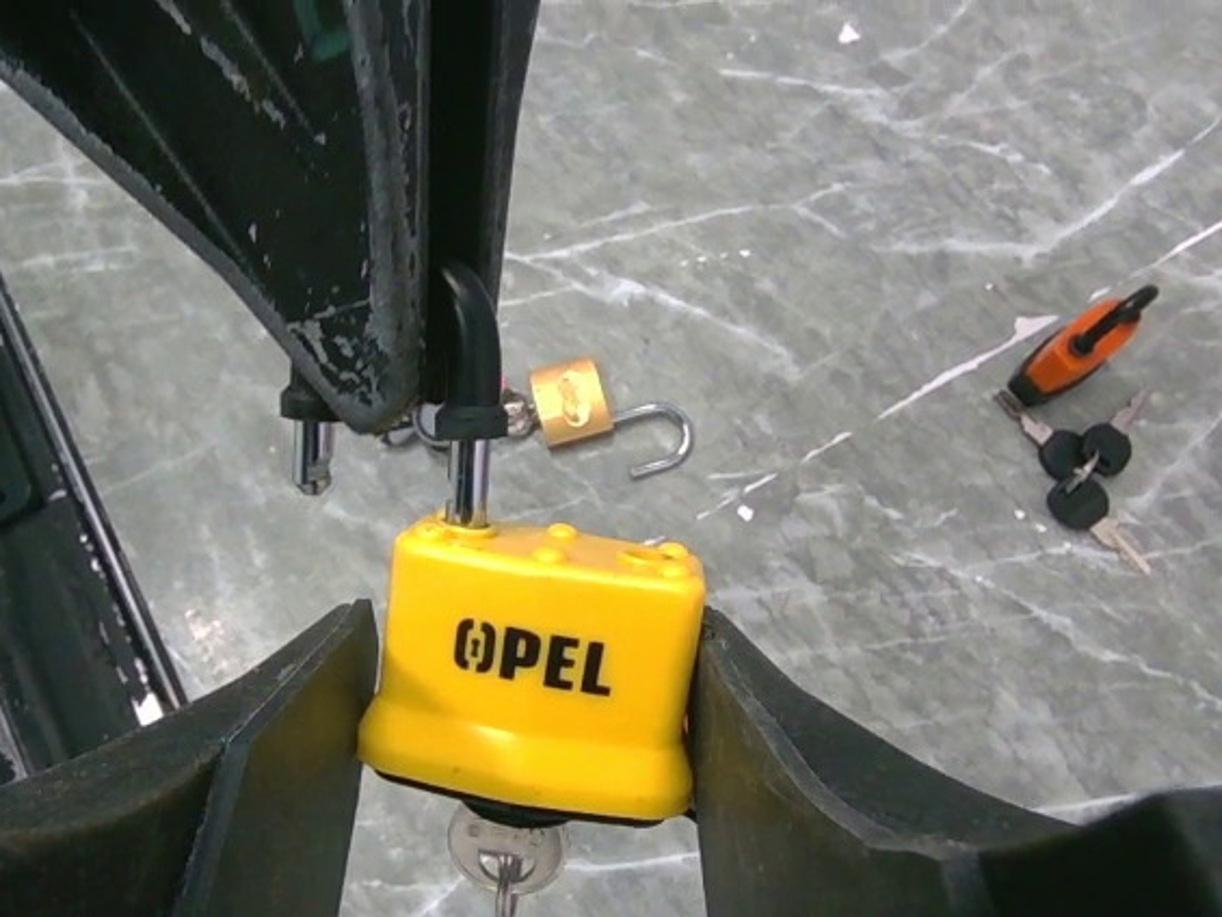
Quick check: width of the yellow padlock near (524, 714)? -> Approximately 4.2 centimeters.
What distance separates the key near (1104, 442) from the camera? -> I'd estimate 41.2 centimeters.
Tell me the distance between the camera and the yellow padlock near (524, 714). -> Roughly 12.9 centimeters.
